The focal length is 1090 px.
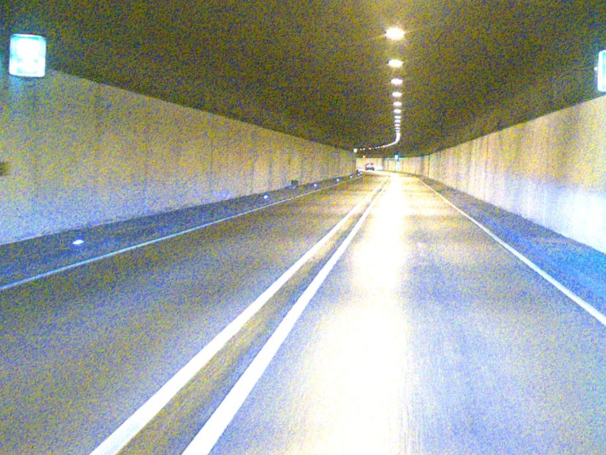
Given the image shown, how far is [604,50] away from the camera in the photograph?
753 inches

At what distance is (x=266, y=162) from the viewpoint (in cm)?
4912

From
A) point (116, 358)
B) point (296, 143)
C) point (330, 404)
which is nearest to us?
point (330, 404)

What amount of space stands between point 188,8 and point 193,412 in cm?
2060

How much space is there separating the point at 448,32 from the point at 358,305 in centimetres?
1682

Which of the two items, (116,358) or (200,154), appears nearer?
(116,358)

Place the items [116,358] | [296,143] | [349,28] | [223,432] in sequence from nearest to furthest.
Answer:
[223,432]
[116,358]
[349,28]
[296,143]

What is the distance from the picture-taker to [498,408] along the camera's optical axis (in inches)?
278

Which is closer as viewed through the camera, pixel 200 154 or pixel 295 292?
pixel 295 292

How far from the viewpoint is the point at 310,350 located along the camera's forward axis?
9325mm

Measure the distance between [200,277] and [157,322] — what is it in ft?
13.7

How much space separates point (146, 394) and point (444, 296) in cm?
653

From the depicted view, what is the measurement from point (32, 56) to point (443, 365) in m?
10.3

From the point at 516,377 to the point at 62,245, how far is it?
10.5 m

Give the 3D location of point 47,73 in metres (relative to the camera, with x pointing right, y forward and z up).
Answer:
(-3.84, 16.92, 2.24)

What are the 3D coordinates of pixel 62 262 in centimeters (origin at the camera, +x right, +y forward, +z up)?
(-344, 1625, -47)

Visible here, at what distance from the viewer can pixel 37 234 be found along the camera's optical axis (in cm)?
1882

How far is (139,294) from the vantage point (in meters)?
12.8

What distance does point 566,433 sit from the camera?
6.45 meters

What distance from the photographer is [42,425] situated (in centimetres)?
654

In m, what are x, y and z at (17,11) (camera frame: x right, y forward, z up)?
(-4.33, 17.06, 3.15)

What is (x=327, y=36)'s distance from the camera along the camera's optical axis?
29805mm

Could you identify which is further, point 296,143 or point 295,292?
point 296,143
